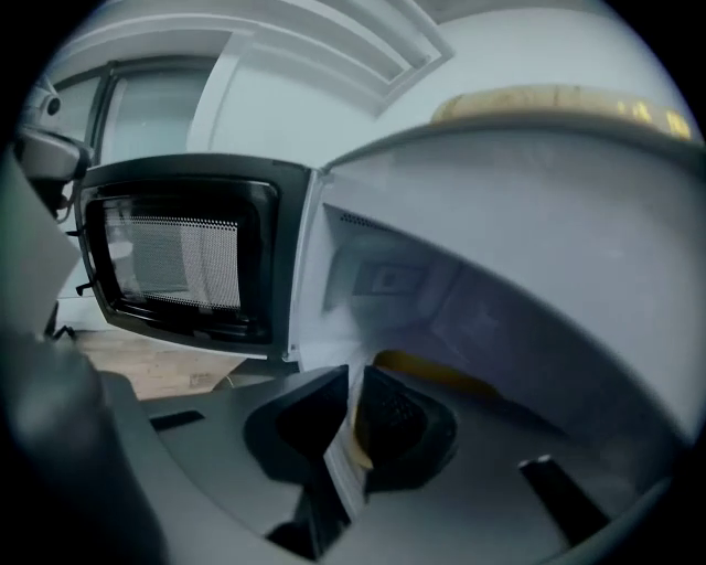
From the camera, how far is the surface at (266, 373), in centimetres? 20 cm
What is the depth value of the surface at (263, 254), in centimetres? 16 cm
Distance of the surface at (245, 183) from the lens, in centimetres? 12 cm
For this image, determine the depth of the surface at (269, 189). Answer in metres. 0.12 m
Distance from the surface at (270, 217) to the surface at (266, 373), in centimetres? 20 cm
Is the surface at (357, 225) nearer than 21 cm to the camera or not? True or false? True
